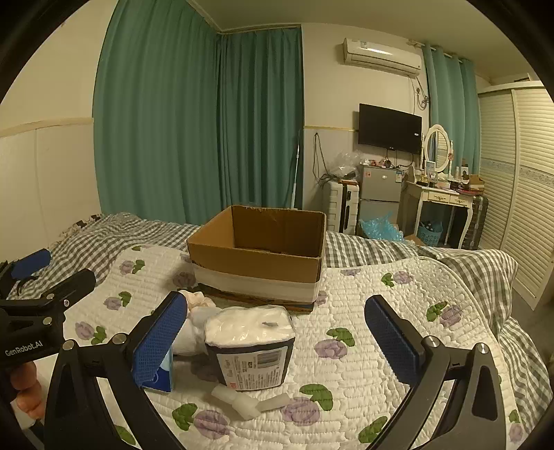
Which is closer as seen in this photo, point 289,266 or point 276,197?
point 289,266

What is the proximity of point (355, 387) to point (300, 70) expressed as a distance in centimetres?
237.8

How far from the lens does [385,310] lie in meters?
0.08

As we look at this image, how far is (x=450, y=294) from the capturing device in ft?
0.89

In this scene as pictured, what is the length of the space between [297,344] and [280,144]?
6.810ft

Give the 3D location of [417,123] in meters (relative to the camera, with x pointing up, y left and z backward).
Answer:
(1.121, -1.432, -1.611)

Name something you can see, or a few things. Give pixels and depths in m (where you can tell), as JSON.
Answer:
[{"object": "dark label", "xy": [251, 350], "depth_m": 0.164}, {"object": "open cardboard box", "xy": [260, 256], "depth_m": 0.297}, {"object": "small white tube", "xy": [242, 405], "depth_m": 0.171}, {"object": "quilt", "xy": [364, 329]}]

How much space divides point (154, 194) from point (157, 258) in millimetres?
979

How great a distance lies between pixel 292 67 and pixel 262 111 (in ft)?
1.97

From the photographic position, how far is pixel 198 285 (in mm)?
361

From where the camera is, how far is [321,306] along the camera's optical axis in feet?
1.14

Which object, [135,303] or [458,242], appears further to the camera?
[458,242]

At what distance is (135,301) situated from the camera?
32.9cm

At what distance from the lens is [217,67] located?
1.70 meters

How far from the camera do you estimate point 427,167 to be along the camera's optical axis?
169.9 cm

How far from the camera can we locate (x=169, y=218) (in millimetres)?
1391

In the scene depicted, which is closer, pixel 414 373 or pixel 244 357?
pixel 414 373

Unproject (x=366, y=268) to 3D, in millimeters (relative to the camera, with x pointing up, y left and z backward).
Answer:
(-77, -192, -426)
